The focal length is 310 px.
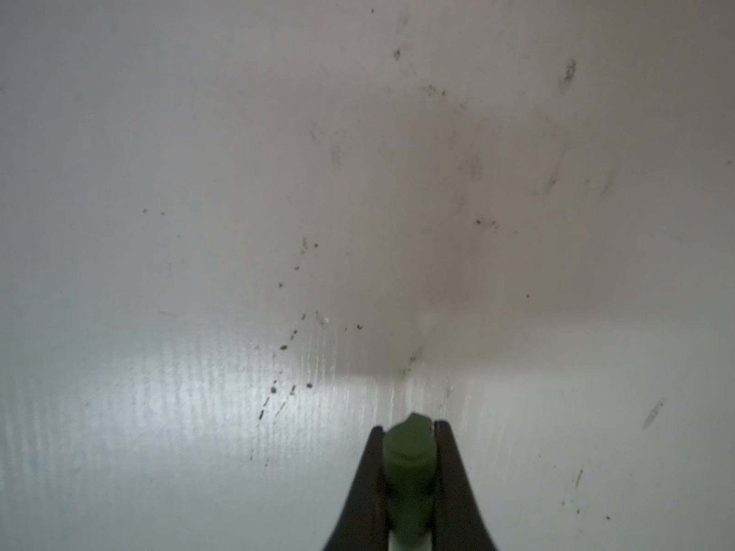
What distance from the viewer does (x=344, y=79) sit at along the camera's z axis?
0.317ft

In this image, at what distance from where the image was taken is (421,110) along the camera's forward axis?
3.90 inches

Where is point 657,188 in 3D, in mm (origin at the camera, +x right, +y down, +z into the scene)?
(114, -32, 106)

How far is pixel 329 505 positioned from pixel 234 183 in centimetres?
12.0

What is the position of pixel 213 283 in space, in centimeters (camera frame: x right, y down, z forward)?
(-4.9, 0.2, 10.8)

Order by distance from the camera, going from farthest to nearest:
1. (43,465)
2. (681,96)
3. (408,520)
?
(43,465) > (681,96) > (408,520)

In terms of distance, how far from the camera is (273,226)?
105 millimetres

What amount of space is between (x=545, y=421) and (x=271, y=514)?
0.385 feet

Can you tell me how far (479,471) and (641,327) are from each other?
0.297 feet

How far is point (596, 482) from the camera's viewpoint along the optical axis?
135mm

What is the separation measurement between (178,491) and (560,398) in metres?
0.153

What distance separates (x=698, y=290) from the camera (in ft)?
0.380

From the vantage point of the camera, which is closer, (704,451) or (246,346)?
(246,346)

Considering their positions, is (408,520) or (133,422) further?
(133,422)

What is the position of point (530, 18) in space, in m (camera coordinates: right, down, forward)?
(0.054, -0.080, 0.094)

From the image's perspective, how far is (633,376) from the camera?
0.405 feet

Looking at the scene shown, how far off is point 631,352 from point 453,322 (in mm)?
83

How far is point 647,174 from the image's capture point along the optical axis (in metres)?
0.105

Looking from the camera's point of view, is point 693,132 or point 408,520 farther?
point 693,132

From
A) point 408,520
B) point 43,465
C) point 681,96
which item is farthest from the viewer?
point 43,465

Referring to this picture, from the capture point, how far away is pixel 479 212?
107mm

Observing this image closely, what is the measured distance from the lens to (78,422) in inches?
4.61
